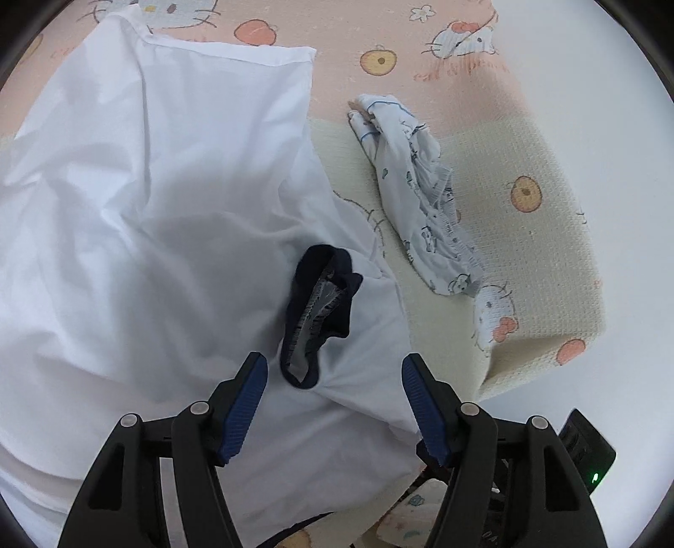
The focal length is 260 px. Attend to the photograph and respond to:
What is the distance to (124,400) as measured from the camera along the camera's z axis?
9.2 cm

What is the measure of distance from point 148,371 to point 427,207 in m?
0.324

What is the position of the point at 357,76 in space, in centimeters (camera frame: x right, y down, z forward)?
(3.9, -34.5, 32.0)

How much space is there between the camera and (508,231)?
35.4 cm

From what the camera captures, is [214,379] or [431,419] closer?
[431,419]

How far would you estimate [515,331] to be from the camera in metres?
0.373

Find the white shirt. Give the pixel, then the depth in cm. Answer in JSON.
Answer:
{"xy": [147, 210], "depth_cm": 12.2}

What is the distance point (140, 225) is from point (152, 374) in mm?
85

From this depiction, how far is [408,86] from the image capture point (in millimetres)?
348

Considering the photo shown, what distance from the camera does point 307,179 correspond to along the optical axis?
219 millimetres

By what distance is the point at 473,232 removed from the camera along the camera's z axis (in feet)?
1.316

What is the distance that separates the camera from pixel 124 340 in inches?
3.96

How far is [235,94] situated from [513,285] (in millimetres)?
472

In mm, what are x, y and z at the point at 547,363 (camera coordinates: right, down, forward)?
(340, 121, 294)

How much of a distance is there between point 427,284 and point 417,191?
4.53 inches

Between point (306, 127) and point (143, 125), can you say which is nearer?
point (143, 125)

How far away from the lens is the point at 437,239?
1.049ft
